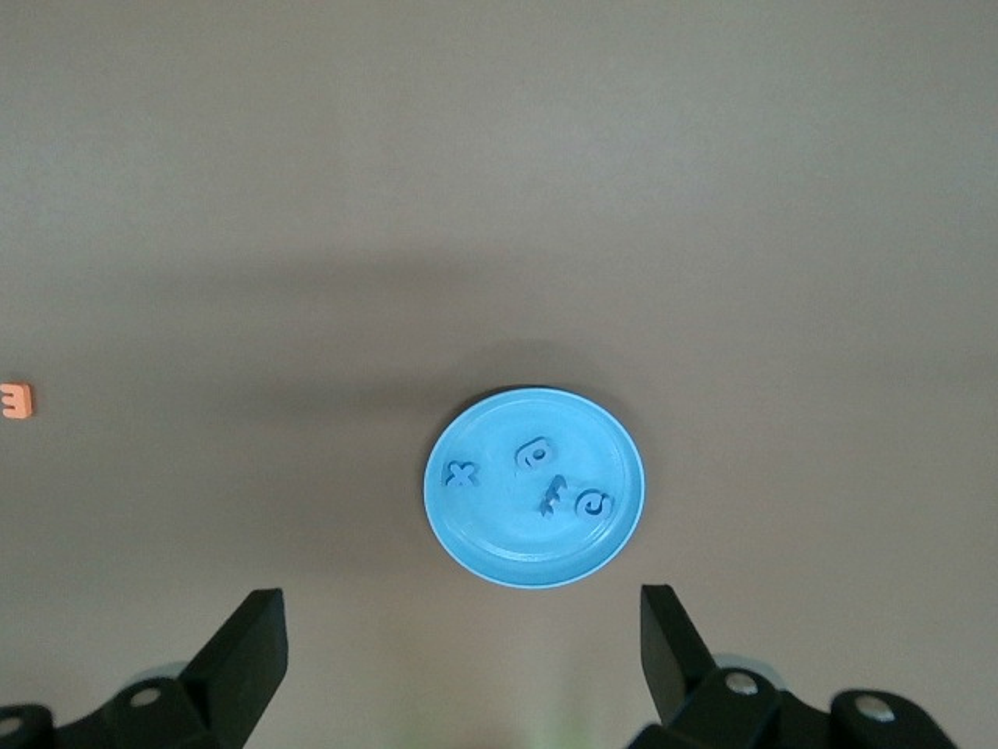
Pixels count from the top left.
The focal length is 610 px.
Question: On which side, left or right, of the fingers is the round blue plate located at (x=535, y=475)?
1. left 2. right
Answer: 2

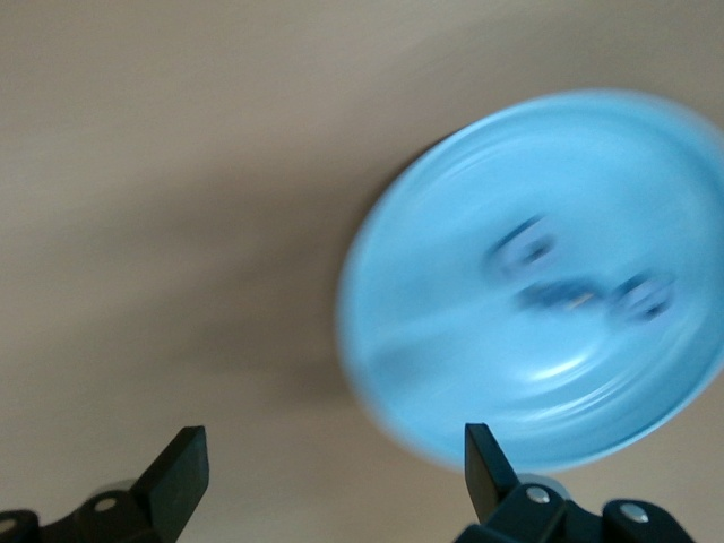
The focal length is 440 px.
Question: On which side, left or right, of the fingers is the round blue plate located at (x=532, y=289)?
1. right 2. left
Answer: 1

